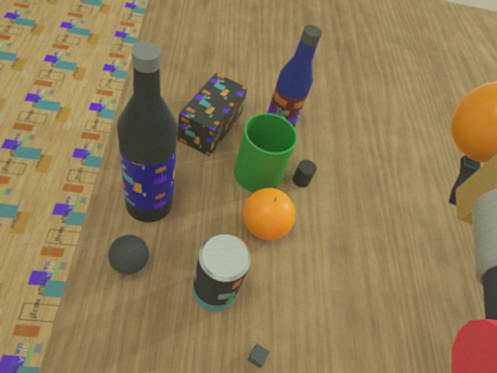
> Find the distance between the ball seen at [128, 254] and the camera. Give it in mm. No need to be exact. Just the number.
563
> Answer this for the image: the block seen at [258, 355] closer to the camera than the box seen at [211, 113]?
yes
> Tell which is farther away: point [398, 210] or point [123, 133].
point [398, 210]
